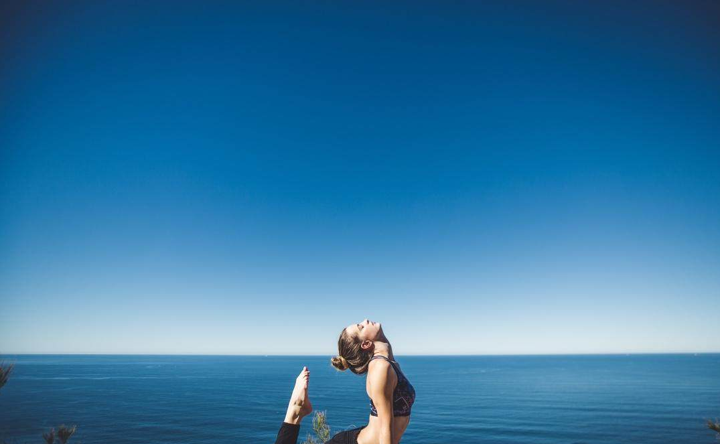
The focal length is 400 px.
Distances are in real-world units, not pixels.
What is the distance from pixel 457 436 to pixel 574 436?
33.7 ft

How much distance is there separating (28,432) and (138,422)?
982cm

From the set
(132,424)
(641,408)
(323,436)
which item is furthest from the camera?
(641,408)

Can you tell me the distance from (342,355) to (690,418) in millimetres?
55176

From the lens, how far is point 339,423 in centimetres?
3735

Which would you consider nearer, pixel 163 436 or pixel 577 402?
pixel 163 436

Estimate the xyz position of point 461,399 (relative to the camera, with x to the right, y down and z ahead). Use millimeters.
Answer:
(15764, 27990, 60179)

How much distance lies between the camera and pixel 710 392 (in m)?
64.5

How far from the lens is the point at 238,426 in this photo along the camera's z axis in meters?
39.4

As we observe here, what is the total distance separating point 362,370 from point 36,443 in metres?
37.7

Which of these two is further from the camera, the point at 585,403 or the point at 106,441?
the point at 585,403

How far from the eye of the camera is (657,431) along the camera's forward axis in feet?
115

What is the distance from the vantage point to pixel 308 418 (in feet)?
145

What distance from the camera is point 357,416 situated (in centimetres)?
4324

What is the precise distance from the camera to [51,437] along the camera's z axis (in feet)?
20.2

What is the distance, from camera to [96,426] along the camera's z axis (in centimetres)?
3876

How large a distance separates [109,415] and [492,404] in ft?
157

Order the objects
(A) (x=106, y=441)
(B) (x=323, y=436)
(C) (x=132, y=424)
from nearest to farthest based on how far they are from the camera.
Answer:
(B) (x=323, y=436)
(A) (x=106, y=441)
(C) (x=132, y=424)

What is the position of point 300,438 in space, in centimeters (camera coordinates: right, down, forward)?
(-462, 1718, 3062)

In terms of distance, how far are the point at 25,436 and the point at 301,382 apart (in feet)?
135

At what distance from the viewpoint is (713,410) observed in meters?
45.1

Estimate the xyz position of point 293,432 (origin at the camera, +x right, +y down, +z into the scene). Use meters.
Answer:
(-0.60, 1.95, 3.57)

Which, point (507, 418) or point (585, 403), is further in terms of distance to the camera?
point (585, 403)
